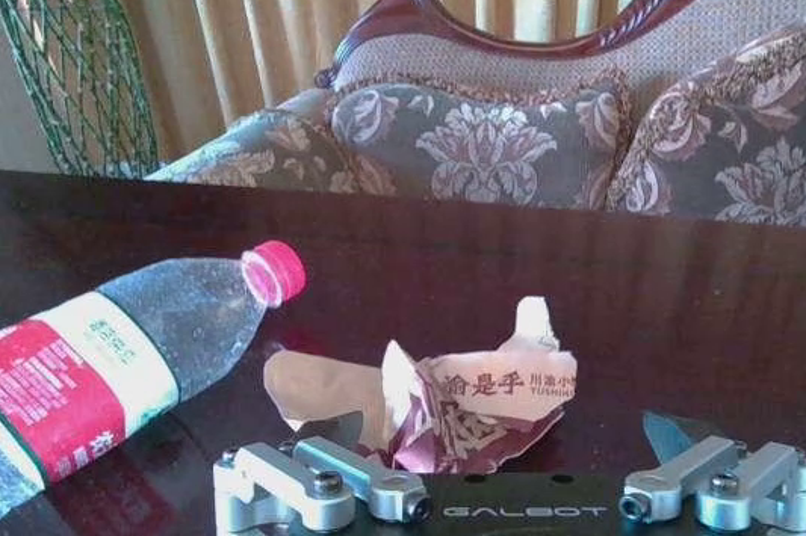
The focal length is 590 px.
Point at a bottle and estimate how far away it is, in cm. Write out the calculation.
Position in the image: (97, 364)
Opposite edges: (91, 293), (162, 410)
Size in pixels = √((162 − 91)² + (410 − 293)²) = 137 px
True size ≈ 5.8 cm
Depth = focal length × true size / size in pixels = 590 × 5.8 / 137 = 25.0 cm
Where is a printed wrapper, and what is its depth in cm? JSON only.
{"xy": [460, 411], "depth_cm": 24.6}
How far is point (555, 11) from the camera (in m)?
1.916
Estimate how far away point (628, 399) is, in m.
0.269
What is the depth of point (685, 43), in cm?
136.5
